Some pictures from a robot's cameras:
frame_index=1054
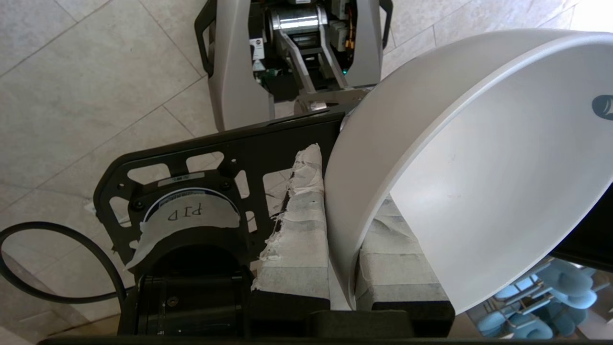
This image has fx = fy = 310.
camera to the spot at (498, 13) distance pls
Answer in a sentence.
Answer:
Along the camera's viewing axis, the spot at (498, 13) is 1332 millimetres out.
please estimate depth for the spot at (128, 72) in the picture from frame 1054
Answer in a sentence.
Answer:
The spot at (128, 72) in the picture from frame 1054 lies at roughly 1018 millimetres from the camera.
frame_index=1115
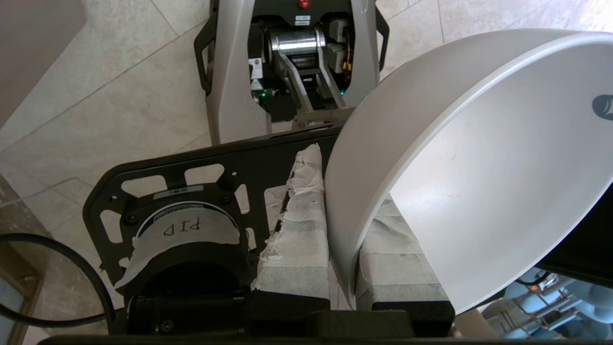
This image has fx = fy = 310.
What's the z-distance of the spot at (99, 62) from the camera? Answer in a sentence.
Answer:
By my estimate, the spot at (99, 62) is 948 millimetres from the camera.
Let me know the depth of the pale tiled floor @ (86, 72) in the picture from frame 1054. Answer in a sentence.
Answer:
The range from the camera to the pale tiled floor @ (86, 72) in the picture from frame 1054 is 978 millimetres.
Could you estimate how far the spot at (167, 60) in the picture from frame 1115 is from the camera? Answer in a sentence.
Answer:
The spot at (167, 60) in the picture from frame 1115 sits 1008 millimetres from the camera.
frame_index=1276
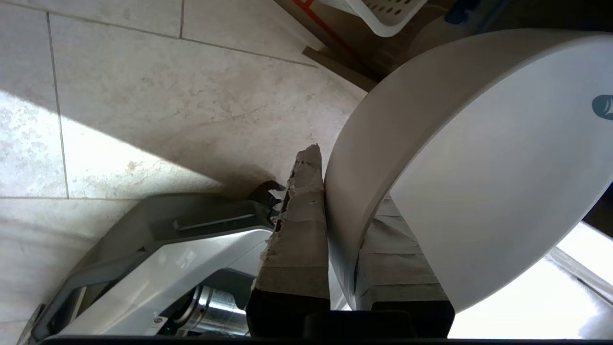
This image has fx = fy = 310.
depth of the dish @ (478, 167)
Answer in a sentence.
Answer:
Looking through the camera, the dish @ (478, 167) is about 138 millimetres away.
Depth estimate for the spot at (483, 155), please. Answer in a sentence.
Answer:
The spot at (483, 155) lies at roughly 137 millimetres from the camera.
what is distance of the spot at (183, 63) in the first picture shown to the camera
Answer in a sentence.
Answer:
From the lens, the spot at (183, 63) in the first picture shown is about 1058 millimetres away.
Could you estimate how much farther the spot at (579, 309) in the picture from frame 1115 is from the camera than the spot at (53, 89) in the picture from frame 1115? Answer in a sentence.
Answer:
Subtracting the depth of the spot at (53, 89) in the picture from frame 1115 from that of the spot at (579, 309) in the picture from frame 1115 gives 1572 millimetres.
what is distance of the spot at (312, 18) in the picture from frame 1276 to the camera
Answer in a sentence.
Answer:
In camera coordinates, the spot at (312, 18) in the picture from frame 1276 has a depth of 519 millimetres.
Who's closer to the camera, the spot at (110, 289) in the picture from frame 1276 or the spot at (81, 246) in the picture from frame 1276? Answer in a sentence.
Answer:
Of the spot at (110, 289) in the picture from frame 1276 and the spot at (81, 246) in the picture from frame 1276, the one in front from the camera's view is the spot at (110, 289) in the picture from frame 1276.
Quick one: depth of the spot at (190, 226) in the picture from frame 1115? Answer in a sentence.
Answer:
The depth of the spot at (190, 226) in the picture from frame 1115 is 234 millimetres.
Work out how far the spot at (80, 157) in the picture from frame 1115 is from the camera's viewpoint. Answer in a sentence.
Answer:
Relative to the camera, the spot at (80, 157) in the picture from frame 1115 sits at a depth of 1095 millimetres.
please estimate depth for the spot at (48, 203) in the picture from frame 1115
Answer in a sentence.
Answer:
Measured from the camera, the spot at (48, 203) in the picture from frame 1115 is 1155 millimetres away.
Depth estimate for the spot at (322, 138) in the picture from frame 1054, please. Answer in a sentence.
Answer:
The image puts the spot at (322, 138) in the picture from frame 1054 at a depth of 312 millimetres.
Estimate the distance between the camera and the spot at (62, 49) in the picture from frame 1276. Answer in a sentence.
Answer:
The spot at (62, 49) in the picture from frame 1276 has a depth from the camera of 481 millimetres.
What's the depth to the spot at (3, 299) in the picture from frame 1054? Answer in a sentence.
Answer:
In camera coordinates, the spot at (3, 299) in the picture from frame 1054 has a depth of 1430 millimetres.
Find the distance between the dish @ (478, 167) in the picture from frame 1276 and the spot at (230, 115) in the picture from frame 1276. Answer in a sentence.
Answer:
The Euclidean distance from the dish @ (478, 167) in the picture from frame 1276 to the spot at (230, 115) in the picture from frame 1276 measures 557 millimetres.
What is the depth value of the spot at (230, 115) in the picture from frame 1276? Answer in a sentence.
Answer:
In camera coordinates, the spot at (230, 115) in the picture from frame 1276 has a depth of 629 millimetres.
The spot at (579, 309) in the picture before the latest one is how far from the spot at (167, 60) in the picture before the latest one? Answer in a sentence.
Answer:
The estimated distance from the spot at (579, 309) in the picture before the latest one to the spot at (167, 60) in the picture before the latest one is 3388 millimetres.
